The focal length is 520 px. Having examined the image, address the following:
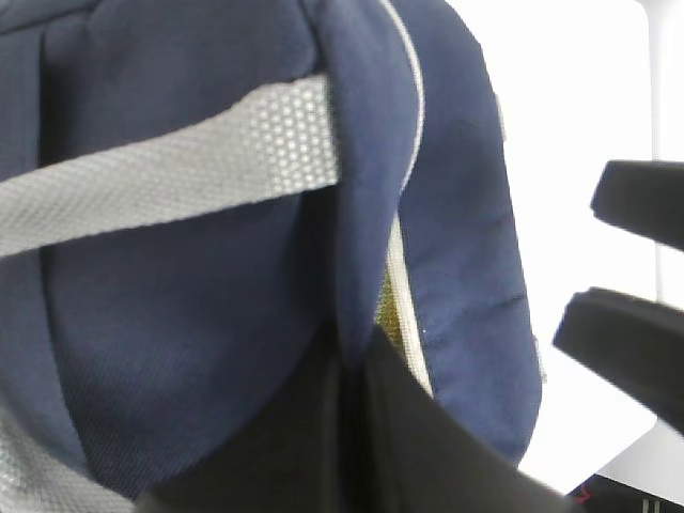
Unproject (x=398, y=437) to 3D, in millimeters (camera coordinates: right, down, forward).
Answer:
(8, 27, 73)

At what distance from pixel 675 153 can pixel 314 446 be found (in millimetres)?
852

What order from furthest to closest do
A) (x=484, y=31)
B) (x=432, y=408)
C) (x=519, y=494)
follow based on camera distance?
(x=484, y=31), (x=432, y=408), (x=519, y=494)

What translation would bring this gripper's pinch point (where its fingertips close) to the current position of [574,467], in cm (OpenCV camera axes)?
(25.8, 22.4, 47.5)

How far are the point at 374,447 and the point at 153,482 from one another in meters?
0.073

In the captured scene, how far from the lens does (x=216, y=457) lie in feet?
0.217

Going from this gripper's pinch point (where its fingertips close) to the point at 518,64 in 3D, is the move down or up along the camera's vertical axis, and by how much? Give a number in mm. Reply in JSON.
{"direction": "up", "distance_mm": 216}

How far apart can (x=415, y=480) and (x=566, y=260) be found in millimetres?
600

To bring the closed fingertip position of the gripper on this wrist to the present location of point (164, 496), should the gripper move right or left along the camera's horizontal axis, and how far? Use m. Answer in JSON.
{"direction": "left", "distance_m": 0.021}

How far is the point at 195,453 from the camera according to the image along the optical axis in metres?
0.125

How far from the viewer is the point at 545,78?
1.934ft

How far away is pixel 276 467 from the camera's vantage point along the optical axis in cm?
6.4

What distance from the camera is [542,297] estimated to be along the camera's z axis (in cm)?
57.4

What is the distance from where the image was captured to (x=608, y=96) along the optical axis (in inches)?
26.65

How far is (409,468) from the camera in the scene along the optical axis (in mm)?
65

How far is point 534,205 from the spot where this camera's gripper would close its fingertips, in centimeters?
50.2

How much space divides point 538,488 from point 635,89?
31.47 inches

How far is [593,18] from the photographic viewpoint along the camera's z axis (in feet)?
2.164

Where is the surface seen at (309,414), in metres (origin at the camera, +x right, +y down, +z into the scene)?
(-0.005, 0.026, 0.079)

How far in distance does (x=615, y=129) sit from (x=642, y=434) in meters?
0.410

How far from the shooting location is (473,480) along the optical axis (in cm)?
6.2

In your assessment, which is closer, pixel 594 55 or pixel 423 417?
pixel 423 417

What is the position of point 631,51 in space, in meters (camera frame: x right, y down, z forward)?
(0.391, -0.254, 0.718)

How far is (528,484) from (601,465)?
678 millimetres

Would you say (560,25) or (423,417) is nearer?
(423,417)

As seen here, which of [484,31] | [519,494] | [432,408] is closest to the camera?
[519,494]

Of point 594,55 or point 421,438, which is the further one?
point 594,55
